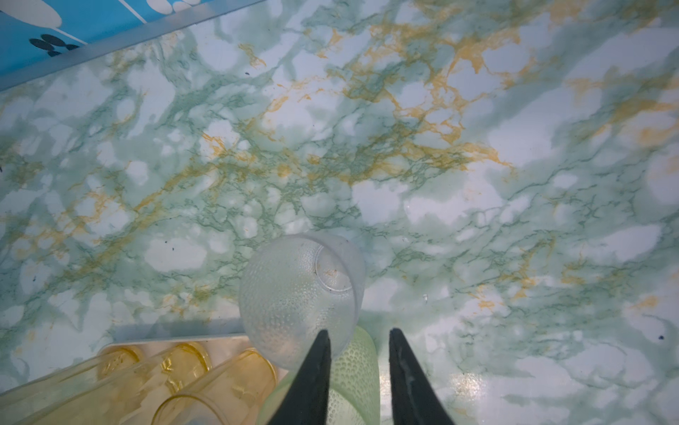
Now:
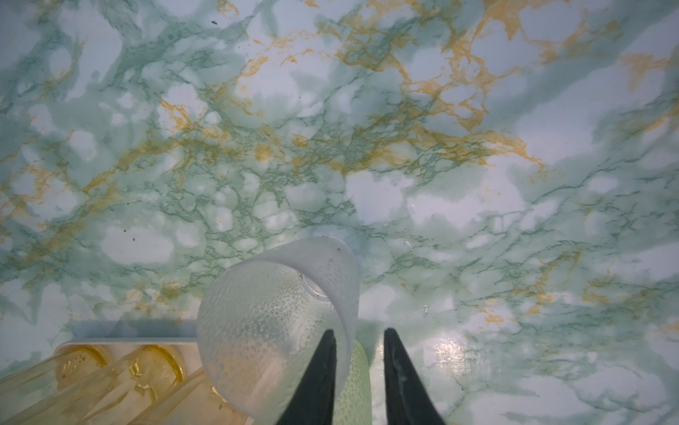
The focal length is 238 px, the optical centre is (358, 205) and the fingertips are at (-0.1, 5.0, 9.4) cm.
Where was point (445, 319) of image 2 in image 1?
[443, 307]
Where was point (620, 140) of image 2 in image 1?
[574, 144]
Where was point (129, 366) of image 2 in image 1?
[163, 360]
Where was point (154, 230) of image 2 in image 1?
[190, 240]
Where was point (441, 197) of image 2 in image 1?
[431, 198]
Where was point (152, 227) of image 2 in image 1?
[189, 237]
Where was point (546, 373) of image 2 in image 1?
[539, 354]
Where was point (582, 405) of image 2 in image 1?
[576, 384]
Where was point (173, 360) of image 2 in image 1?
[200, 356]
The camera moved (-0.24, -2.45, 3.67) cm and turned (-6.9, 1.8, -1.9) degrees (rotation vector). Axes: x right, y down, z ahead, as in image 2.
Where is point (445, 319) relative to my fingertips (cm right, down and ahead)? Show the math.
Same point in image 1: (443, 307)
Lens distortion: small
Corrected for the turn = (443, 307) rotated by (6.9, -1.8, 1.9) degrees = (428, 276)
Disparity in y = 276 - 319 = -43 px
Pixels from centre = 276 - 205 = 71 px
Depth = (focal length * move down - pixels from centre * move ahead) / disparity = (238 * (-2.45) - 71 * 3.67) / (-43) = (-583.1 - 260.57) / (-43) = -843.67 / (-43) = 19.6 cm
Right of the camera ~ 7.1 cm
Down from the camera ~ 8.8 cm
From the fingertips = (right, down, depth) - fingertips = (7.1, 8.8, 19.6) - (-0.1, 5.0, 9.4) = (7.2, 3.8, 10.2) cm
Between the fingers? no
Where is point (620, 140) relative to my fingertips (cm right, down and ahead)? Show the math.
Same point in image 1: (574, 144)
Lens distortion: small
Corrected for the turn = (574, 144) rotated by (6.9, -1.8, 1.9) degrees = (571, 122)
Disparity in x = 571 - 620 = -49 px
Pixels from centre = 571 - 358 = 213 px
Depth = (focal length * move right - pixels from centre * move ahead) / disparity = (238 * (-0.24) - 213 * 3.67) / (-49) = (-57.12 - 781.71) / (-49) = -838.83 / (-49) = 17.1 cm
Right of the camera ~ 18.8 cm
Down from the camera ~ -4.4 cm
From the fingertips = (right, down, depth) - fingertips = (18.8, -4.4, 17.1) - (-0.1, 5.0, 9.4) = (18.9, -9.4, 7.7) cm
Between the fingers? no
